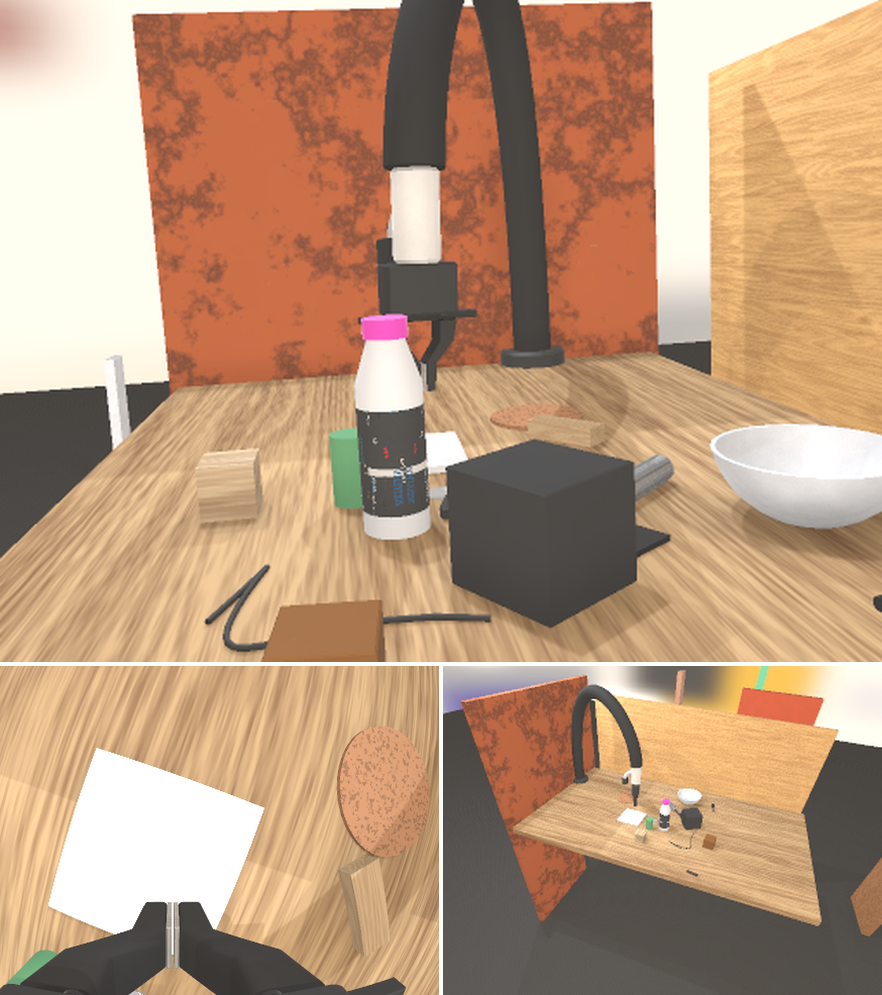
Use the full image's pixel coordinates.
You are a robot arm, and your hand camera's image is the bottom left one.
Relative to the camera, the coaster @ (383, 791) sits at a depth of 17.7 centimeters.
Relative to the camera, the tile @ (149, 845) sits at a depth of 15.6 centimeters.
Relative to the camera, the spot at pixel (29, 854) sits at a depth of 15.1 centimeters.
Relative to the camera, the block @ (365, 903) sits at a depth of 16.8 centimeters.
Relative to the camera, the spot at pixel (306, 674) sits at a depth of 16.7 centimeters.
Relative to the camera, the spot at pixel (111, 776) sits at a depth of 15.0 centimeters.
